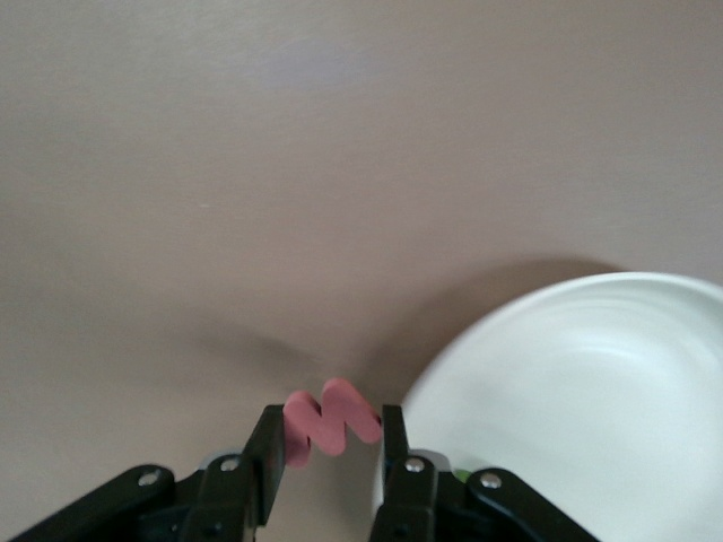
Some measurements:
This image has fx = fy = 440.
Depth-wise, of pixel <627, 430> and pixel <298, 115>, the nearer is pixel <298, 115>.
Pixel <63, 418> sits 19.5 cm from the camera.
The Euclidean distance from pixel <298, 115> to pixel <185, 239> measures 7.0 cm.
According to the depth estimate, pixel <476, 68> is 17.7 cm from the camera.
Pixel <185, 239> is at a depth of 18.3 cm.
